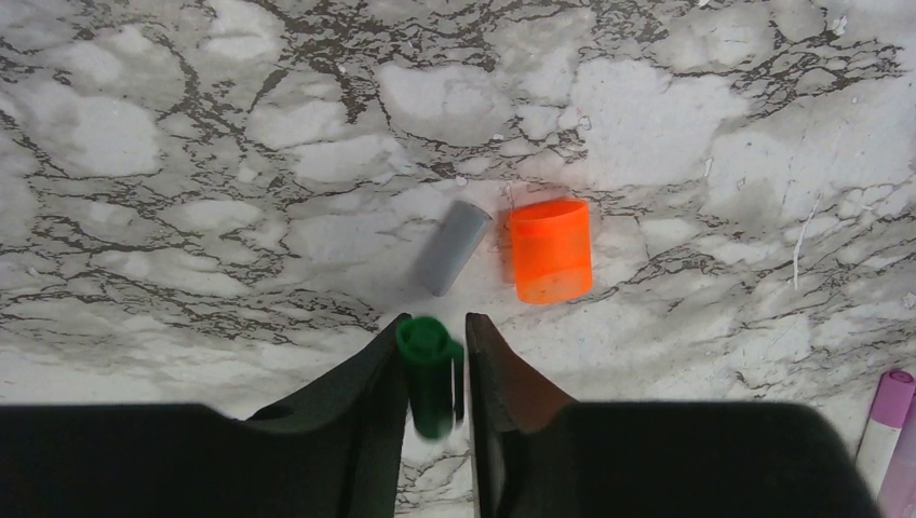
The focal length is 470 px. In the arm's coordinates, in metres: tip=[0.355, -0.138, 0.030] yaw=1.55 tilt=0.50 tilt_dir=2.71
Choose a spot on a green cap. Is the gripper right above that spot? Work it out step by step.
Green cap: pixel (430, 356)
Going straight down, the gripper lands at: (439, 323)
Gap right in the picture ≈ -0.006 m
Gap up in the picture ≈ 0.004 m
Picture right, in the arm's axes = (cos(yaw), sin(yaw)) = (cos(1.55), sin(1.55)) = (0.021, 1.000)
Picture up, in the arm's axes = (-sin(yaw), cos(yaw)) = (-1.000, 0.021)
Move = gap right × picture right + gap up × picture up = -0.006 × (0.021, 1.000) + 0.004 × (-1.000, 0.021) = (-0.004, -0.006) m
Goal = tip + move = (0.355, -0.138) + (-0.004, -0.006) = (0.351, -0.144) m
Distance to move = √((-0.004)² + (-0.006)²) = 0.007 m
Lined up (within 0.02 m)? 0.007 < 0.02, so yes
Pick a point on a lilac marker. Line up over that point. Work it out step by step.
Lilac marker: pixel (892, 405)
Going straight down, the gripper lands at: (439, 323)
Gap right in the picture ≈ 0.239 m
Gap up in the picture ≈ -0.086 m
Picture right, in the arm's axes = (cos(yaw), sin(yaw)) = (cos(1.55), sin(1.55)) = (0.021, 1.000)
Picture up, in the arm's axes = (-sin(yaw), cos(yaw)) = (-1.000, 0.021)
Move = gap right × picture right + gap up × picture up = 0.239 × (0.021, 1.000) + (-0.086) × (-1.000, 0.021) = (0.091, 0.237) m
Goal = tip + move = (0.355, -0.138) + (0.091, 0.237) = (0.446, 0.099) m
Distance to move = √(0.091² + 0.237²) = 0.254 m
Already lined up (within 0.02 m)? 0.254 ≥ 0.02, so no
